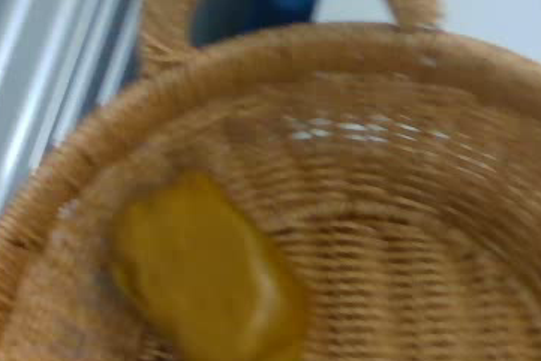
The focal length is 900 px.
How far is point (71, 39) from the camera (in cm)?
52.6
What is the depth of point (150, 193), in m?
0.364
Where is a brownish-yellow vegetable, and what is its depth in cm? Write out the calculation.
Position in the image: (203, 274)
Edges: (160, 330), (267, 238)
Apparent size = sqrt((267 - 160)^2 + (330 - 238)^2) = 141 px
Actual size: about 5.1 cm
Distance from the camera = focal length * actual size / apparent size = 900 * 5.1 / 141 = 32.6 cm
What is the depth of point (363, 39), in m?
0.321
